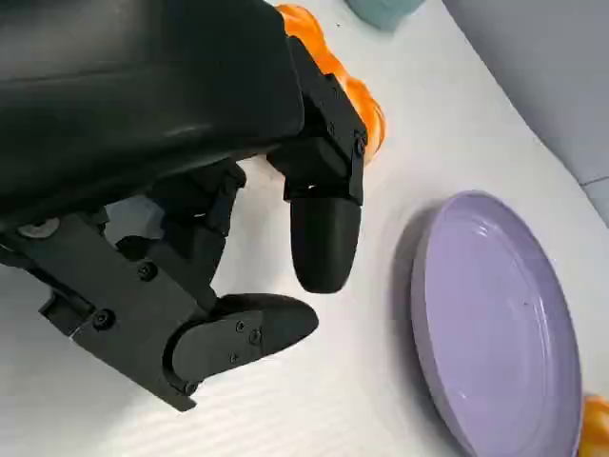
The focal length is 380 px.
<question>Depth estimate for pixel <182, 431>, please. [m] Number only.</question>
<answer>0.147</answer>
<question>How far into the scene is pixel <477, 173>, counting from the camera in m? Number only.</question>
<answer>0.339</answer>
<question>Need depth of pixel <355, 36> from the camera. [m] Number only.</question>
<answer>0.286</answer>
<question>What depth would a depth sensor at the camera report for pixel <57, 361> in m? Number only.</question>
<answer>0.131</answer>
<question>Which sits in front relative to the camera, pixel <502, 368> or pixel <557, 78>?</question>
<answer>pixel <502, 368></answer>
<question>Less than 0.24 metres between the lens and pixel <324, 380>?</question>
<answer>Yes</answer>
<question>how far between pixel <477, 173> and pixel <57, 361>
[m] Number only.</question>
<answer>0.333</answer>
